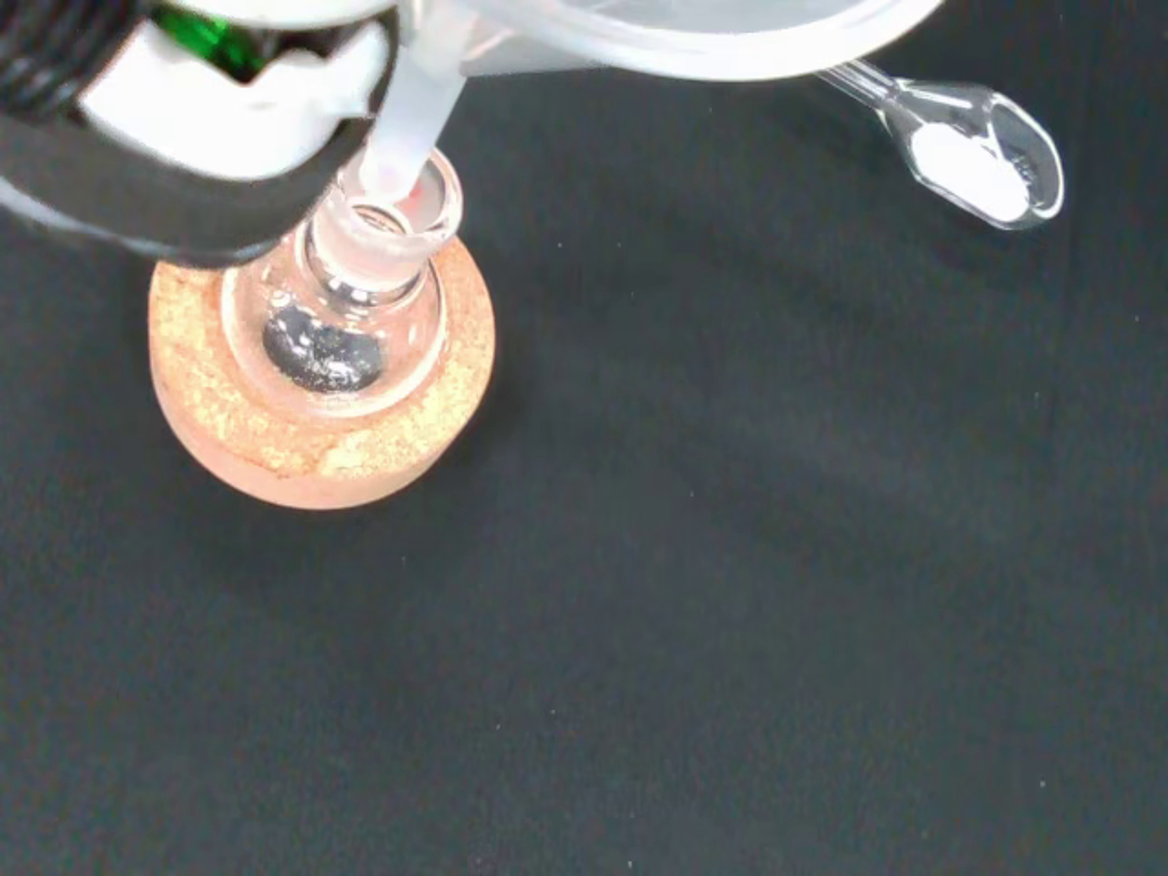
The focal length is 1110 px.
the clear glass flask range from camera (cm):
23.9
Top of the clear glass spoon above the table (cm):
2.1
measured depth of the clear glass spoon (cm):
37.4
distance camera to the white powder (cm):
37.4
